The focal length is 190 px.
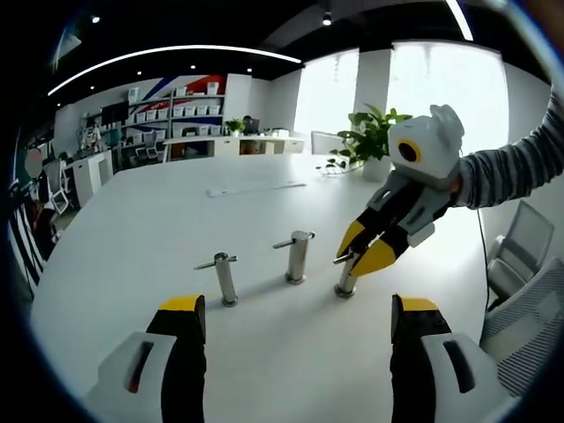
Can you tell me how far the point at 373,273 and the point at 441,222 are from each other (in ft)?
1.36

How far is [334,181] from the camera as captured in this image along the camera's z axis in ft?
2.21

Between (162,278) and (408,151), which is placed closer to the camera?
(408,151)

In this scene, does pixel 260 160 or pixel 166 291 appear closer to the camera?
pixel 166 291

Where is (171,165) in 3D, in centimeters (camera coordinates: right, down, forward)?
(-59.2, -24.4, 73.9)

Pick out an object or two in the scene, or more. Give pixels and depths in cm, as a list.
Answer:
- white power strip [256, 187]: 52.4 cm

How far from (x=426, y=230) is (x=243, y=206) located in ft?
1.14

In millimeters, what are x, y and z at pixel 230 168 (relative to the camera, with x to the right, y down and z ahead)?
(-255, -189, 706)

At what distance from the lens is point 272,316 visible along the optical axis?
0.17m

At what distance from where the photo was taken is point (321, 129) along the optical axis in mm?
3469

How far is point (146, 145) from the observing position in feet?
11.07

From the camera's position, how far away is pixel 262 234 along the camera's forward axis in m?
0.31

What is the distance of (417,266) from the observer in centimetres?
26.0

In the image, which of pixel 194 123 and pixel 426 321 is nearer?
pixel 426 321

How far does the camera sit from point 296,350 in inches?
5.44

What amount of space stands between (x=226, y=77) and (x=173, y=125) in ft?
6.76

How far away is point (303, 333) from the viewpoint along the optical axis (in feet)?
0.51

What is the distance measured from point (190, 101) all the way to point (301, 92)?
115.10 inches
